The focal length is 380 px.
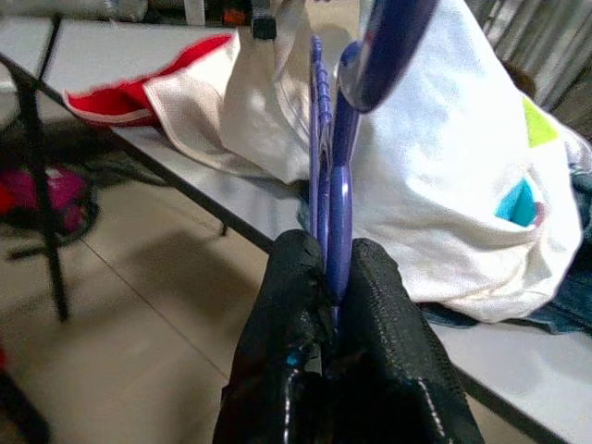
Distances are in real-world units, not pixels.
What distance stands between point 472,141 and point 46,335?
1.06 m

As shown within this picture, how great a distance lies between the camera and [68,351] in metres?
0.89

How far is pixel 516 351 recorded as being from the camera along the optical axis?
268 millimetres

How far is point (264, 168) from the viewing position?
38.5 centimetres

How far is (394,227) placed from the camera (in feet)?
0.82

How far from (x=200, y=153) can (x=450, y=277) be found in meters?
0.28

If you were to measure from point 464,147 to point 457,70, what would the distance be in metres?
0.05

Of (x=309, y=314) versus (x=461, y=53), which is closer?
(x=309, y=314)

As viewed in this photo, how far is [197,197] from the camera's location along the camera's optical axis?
0.36 metres

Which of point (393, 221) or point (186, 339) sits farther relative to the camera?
point (186, 339)

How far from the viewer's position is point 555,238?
25.2 cm

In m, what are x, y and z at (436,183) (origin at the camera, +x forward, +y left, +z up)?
(0.233, -0.089, 0.023)

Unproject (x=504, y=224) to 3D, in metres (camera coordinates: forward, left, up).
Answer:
(0.235, -0.133, -0.003)

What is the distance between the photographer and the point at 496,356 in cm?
26.4

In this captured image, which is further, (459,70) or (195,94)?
(195,94)

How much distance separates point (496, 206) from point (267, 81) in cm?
19.4

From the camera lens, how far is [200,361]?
916mm

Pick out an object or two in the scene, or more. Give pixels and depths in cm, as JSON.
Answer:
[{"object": "white garment", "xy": [453, 184], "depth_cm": 23.6}]
